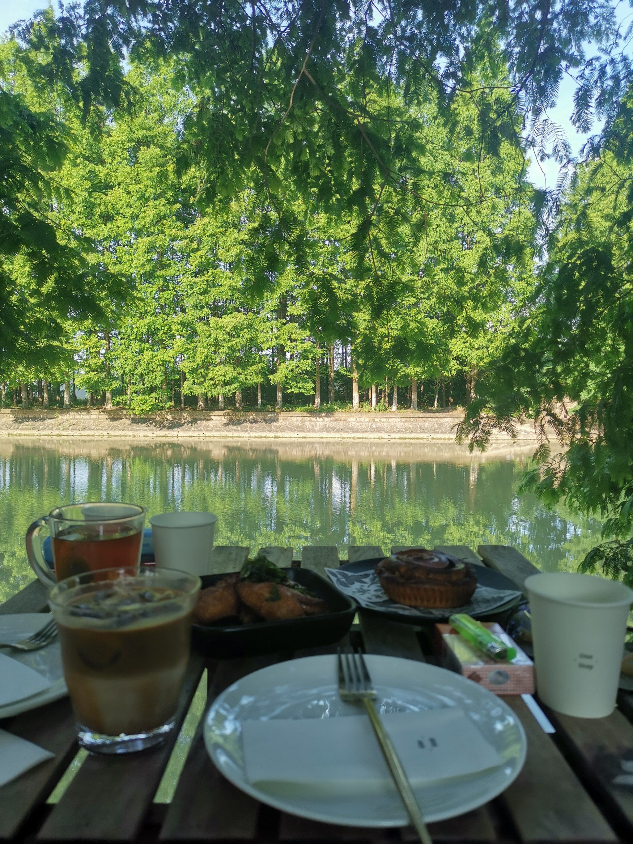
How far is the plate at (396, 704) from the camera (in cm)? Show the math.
Edges: (205, 741), (526, 741)
Real size ≈ 20.7 cm
Size in the image = 526 - 205 = 321 px
Focal length ≈ 660 px
Depth = focal length · real size / size in the image = 660 · 20.7 / 321 = 42.6 cm
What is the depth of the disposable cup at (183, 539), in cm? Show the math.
Edges: (149, 519), (217, 519)
Real size ≈ 7.5 cm
Size in the image = 217 - 149 = 68 px
Depth = focal length · real size / size in the image = 660 · 7.5 / 68 = 72.8 cm
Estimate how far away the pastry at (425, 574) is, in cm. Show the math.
Edges: (374, 568), (477, 581)
Real size ≈ 11.0 cm
Size in the image = √((477 - 374)² + (581 - 568)²) = 104 px
Depth = focal length · real size / size in the image = 660 · 11.0 / 104 = 69.8 cm
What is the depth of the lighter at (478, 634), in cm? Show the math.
Edges: (451, 615), (511, 659)
Real size ≈ 6.1 cm
Size in the image = √((511 - 451)² + (659 - 615)²) = 74 px
Depth = focal length · real size / size in the image = 660 · 6.1 / 74 = 54.4 cm
